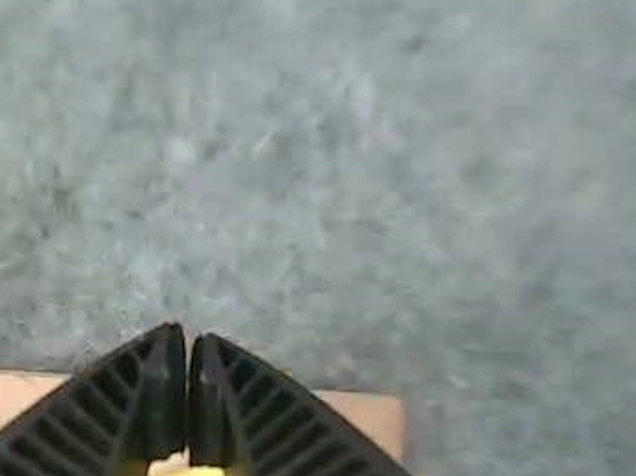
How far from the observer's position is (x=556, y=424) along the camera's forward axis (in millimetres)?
181

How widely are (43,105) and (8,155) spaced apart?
1.3 centimetres

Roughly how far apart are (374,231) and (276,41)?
47 millimetres

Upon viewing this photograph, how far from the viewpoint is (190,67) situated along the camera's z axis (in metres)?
0.18

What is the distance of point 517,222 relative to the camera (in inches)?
7.24

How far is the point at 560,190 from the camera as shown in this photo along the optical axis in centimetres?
18.5

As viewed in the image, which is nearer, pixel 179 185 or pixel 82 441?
pixel 82 441

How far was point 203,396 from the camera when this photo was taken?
4.71 inches

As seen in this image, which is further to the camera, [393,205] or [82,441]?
[393,205]

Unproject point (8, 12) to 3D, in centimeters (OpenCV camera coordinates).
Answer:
(-6.7, -4.9, 17.6)

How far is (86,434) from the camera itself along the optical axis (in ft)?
0.34

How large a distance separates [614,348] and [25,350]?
0.406 feet

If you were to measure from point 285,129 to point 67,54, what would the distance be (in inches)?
1.96

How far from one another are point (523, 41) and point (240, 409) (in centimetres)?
11.3

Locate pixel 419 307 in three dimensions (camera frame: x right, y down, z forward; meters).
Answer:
(0.021, 0.015, 0.180)

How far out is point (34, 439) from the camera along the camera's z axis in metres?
0.10

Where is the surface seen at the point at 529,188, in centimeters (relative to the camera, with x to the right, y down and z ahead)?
(4.5, -1.1, 18.5)

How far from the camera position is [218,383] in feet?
0.39

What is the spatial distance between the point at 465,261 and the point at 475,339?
0.054ft

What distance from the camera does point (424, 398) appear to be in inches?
7.04

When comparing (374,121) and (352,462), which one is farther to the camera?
(374,121)
